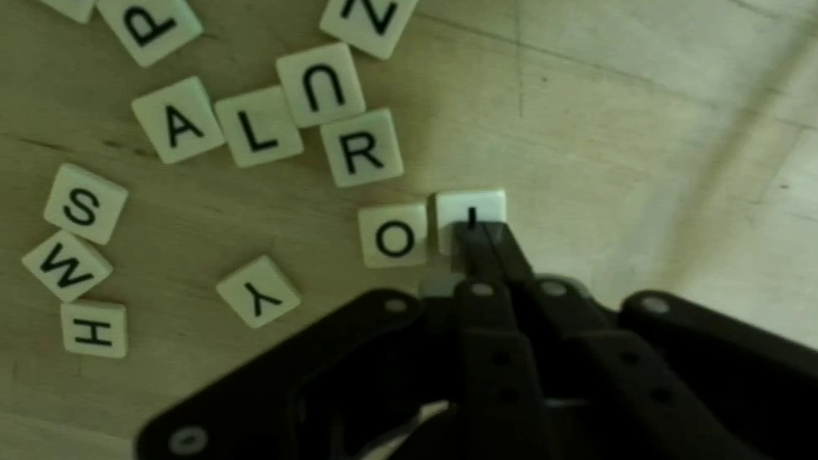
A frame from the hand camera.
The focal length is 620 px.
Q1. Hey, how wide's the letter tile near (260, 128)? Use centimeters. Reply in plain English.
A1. Edge to edge, the letter tile near (260, 128) spans 1.8cm.

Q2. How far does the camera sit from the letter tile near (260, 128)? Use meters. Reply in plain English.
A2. The letter tile near (260, 128) is at a depth of 0.159m.

